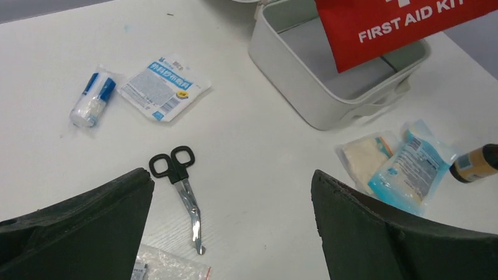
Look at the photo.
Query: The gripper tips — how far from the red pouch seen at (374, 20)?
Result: 32.0 cm
